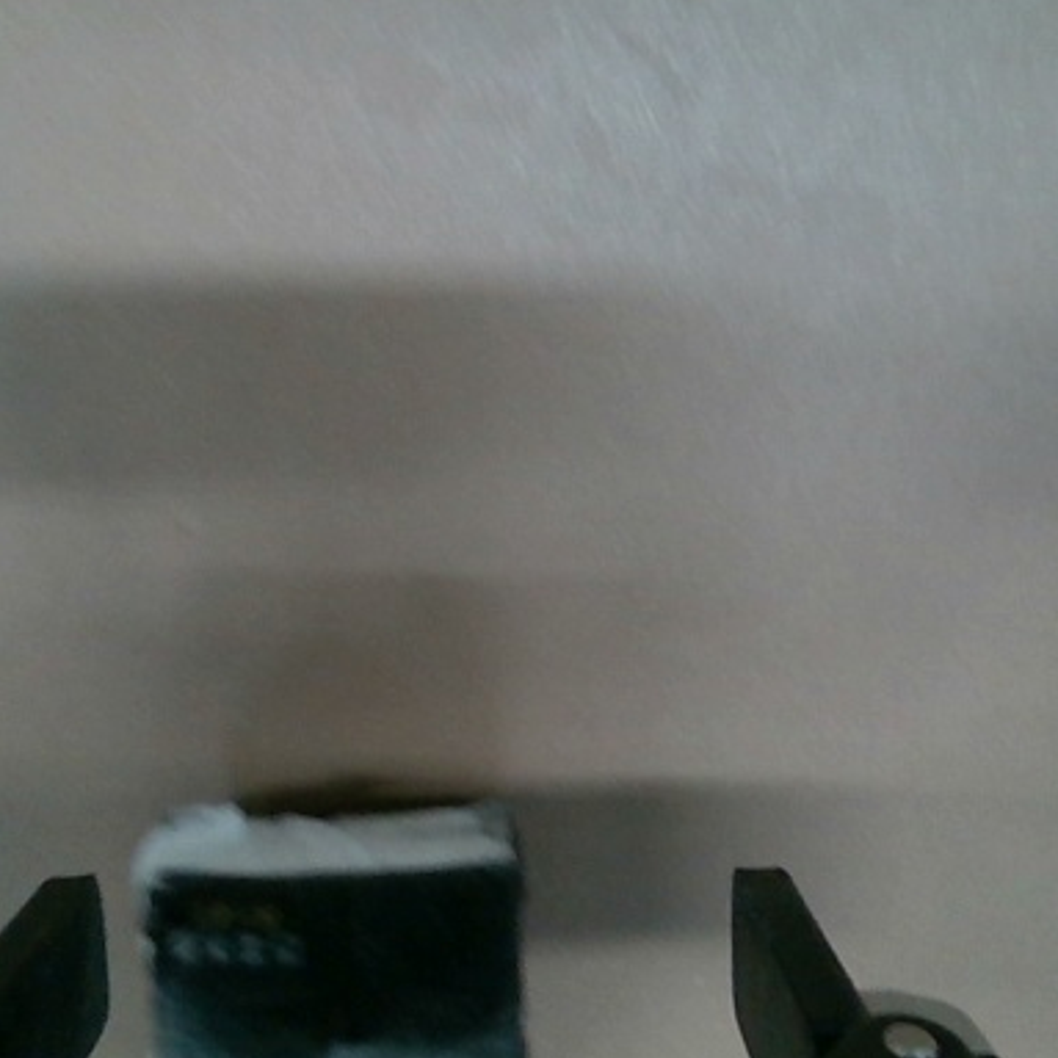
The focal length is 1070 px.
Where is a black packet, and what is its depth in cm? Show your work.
Location: (332, 957)
Edge pixels: (154, 986), (521, 983)
Size in the image = sqrt((521 - 154)**2 + (986 - 983)**2) = 367 px
Physical size ~ 4.9 cm
Distance = focal length * physical size / size in the image = 1070 * 4.9 / 367 = 14.3 cm
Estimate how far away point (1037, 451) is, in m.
0.16
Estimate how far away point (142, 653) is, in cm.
16.3
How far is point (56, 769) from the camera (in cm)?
16.8
